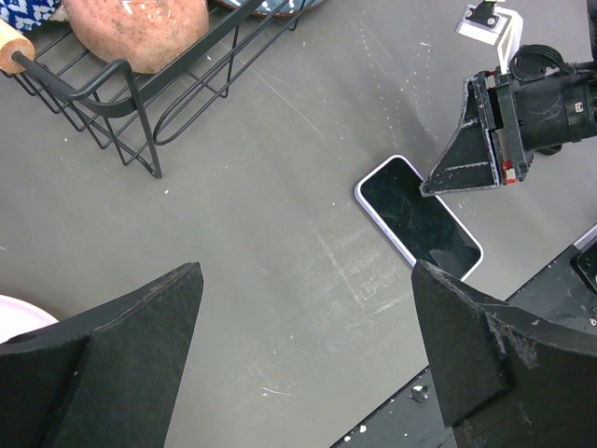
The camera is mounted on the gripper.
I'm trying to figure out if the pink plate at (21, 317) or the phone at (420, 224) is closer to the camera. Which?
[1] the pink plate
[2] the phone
[1]

